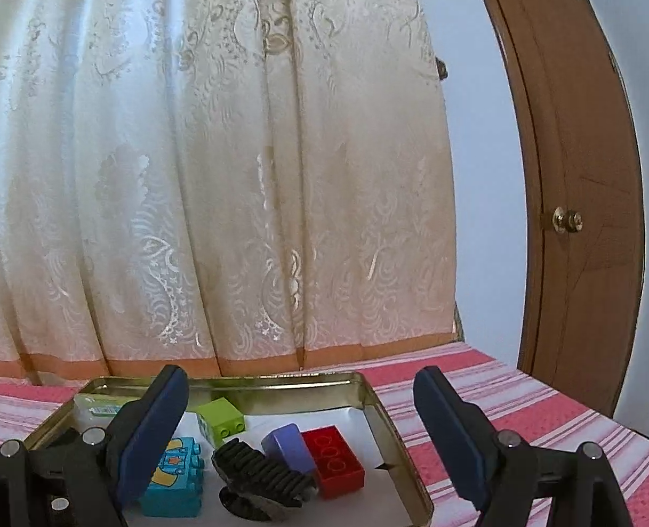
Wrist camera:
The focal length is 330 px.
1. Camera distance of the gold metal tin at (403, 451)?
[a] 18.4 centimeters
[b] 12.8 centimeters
a
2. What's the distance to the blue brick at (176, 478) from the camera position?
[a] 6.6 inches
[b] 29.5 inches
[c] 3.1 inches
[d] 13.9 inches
a
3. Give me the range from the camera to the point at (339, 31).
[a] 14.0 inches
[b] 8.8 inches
a
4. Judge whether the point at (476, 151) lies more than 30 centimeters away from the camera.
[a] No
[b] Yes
b
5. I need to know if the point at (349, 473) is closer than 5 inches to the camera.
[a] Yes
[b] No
b
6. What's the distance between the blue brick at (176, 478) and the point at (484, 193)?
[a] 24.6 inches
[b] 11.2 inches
a
